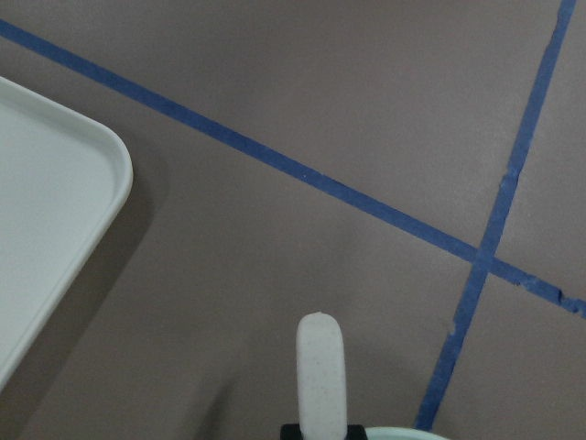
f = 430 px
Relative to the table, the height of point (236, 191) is 0.0 centimetres.
